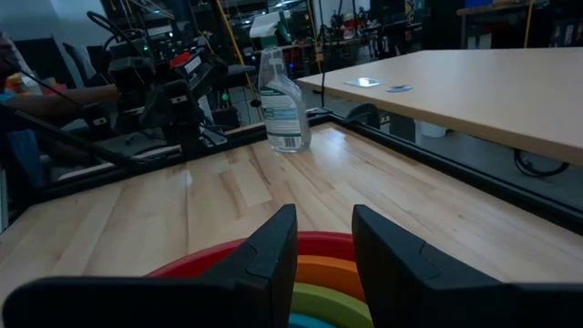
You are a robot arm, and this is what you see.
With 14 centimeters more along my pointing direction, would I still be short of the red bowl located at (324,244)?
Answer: No
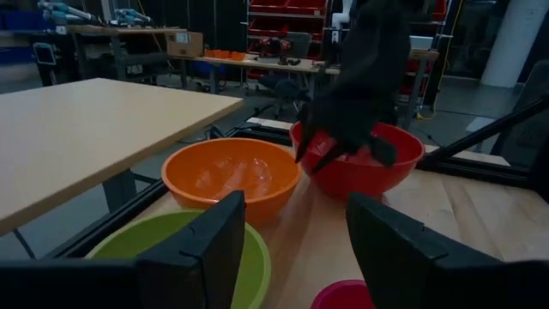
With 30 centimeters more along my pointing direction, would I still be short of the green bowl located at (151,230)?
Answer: No
